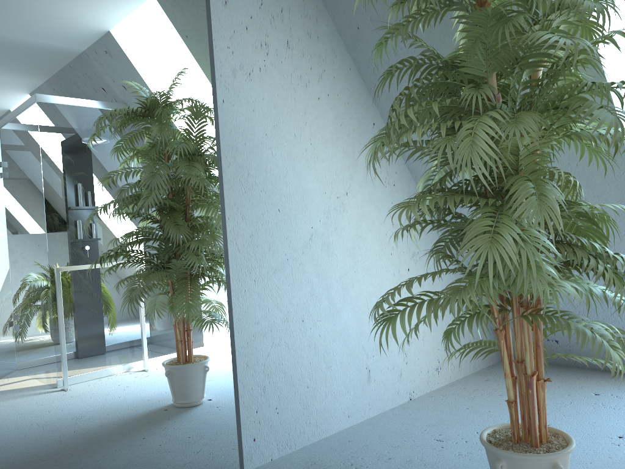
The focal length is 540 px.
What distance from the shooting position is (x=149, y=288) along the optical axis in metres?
2.01

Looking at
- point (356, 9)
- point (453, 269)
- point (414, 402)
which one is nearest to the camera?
point (453, 269)

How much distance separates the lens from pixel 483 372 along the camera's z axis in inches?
137

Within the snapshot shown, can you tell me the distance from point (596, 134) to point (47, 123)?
66.9 inches

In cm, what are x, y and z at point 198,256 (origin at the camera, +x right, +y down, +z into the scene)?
(-45, 9, 216)

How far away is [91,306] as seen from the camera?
1858 millimetres

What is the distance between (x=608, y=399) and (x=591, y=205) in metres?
1.61

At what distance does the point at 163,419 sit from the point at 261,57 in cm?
156

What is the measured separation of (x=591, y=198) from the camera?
2.58 meters

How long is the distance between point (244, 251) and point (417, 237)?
4.06ft

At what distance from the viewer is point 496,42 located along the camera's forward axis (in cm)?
163

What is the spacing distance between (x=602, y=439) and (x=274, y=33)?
89.8 inches

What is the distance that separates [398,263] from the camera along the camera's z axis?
3005mm

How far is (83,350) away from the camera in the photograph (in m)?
1.83

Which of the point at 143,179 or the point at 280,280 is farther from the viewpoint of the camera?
the point at 280,280

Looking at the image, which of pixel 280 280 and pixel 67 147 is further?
pixel 280 280

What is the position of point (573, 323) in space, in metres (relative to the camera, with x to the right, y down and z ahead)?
(0.73, 0.25, 1.52)

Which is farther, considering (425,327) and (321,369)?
(425,327)

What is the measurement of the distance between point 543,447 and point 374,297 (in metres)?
1.29

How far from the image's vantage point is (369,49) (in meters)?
2.72

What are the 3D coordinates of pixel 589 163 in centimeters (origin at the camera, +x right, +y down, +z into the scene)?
(97, -25, 190)

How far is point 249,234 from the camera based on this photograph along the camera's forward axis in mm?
2312

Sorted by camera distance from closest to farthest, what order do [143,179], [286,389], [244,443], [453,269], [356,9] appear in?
[453,269], [143,179], [244,443], [286,389], [356,9]
